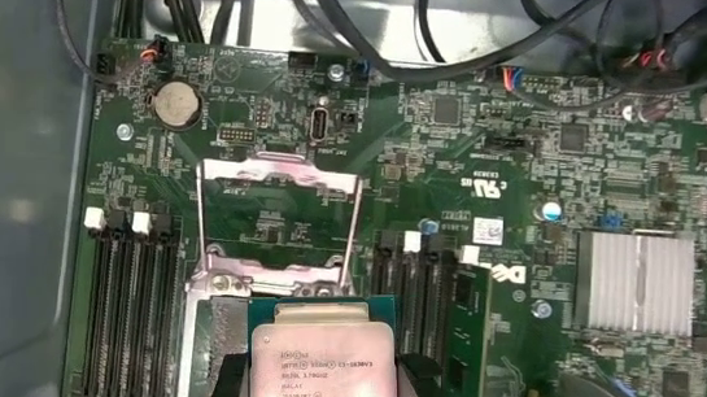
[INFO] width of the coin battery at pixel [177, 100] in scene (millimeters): 21
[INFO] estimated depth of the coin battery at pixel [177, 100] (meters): 0.231
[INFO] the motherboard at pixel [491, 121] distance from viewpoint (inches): 9.2
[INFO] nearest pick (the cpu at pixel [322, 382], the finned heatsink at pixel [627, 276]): cpu
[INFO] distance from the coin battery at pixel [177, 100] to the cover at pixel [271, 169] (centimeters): 5.3
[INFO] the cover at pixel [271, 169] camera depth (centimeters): 23.3
